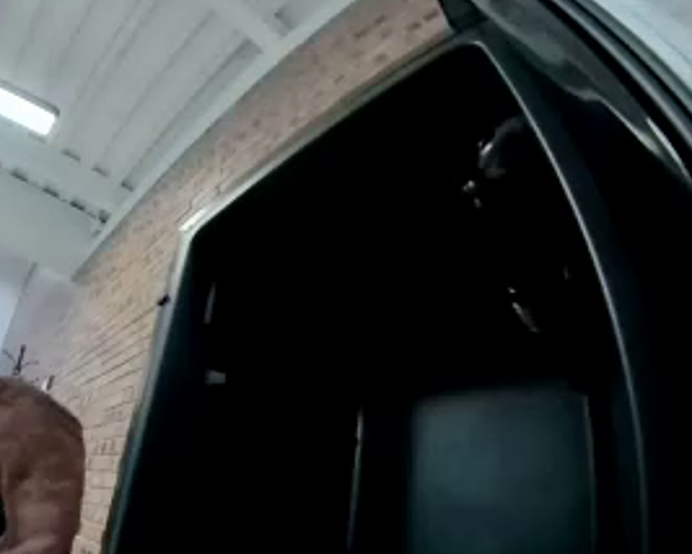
For this image, determine the depth of the cloth at <19, 508>. Give it in meters. Round it.
0.1 m

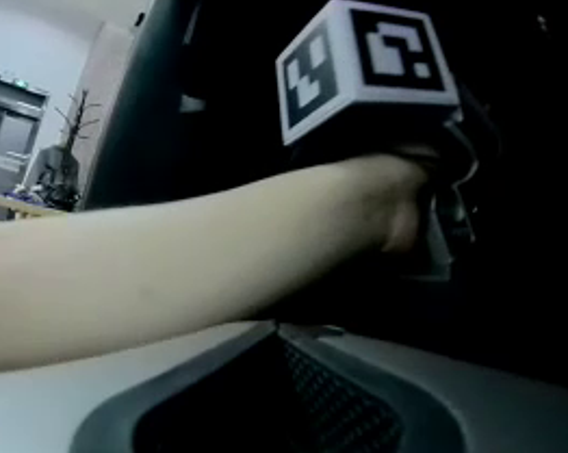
For this image, determine the depth of the point at <126, 20>. Give it in meters. Round it.
2.3 m

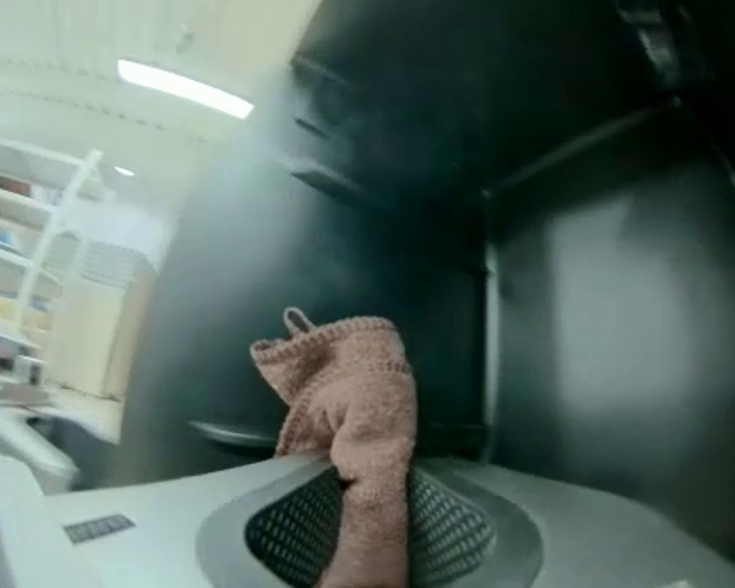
For this image, determine the depth of the pink cloth at <358, 451>. Give it in meters. Round it.
0.1 m

